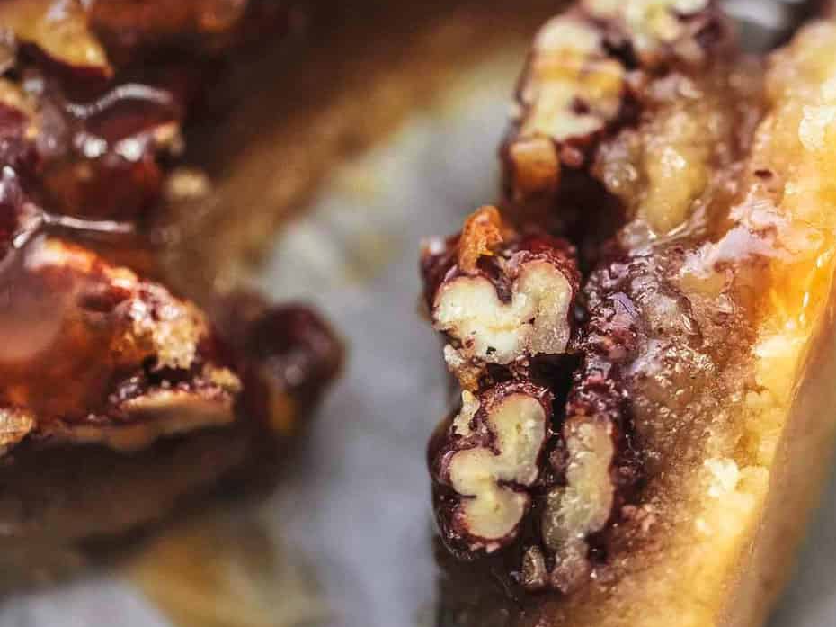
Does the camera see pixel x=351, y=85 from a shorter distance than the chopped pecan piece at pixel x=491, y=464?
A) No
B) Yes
A)
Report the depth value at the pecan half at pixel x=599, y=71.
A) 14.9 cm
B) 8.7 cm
A)
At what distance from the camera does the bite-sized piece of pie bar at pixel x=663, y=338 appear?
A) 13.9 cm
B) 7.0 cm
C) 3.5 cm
A)
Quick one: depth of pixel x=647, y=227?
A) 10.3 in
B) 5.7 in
B)
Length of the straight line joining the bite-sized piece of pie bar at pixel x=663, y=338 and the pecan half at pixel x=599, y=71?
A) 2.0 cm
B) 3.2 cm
A)
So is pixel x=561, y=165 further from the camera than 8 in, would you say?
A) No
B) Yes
A)
